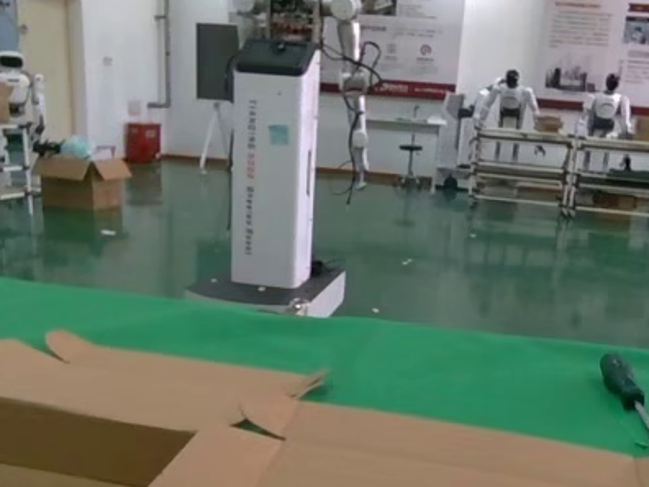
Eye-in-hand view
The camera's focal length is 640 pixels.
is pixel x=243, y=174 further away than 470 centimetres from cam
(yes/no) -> no
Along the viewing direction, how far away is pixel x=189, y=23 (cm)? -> 703.0
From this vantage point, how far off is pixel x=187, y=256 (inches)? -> 164.7
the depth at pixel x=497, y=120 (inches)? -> 245.0
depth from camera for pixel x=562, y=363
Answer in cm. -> 69.9
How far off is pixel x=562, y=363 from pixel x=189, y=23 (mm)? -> 6965
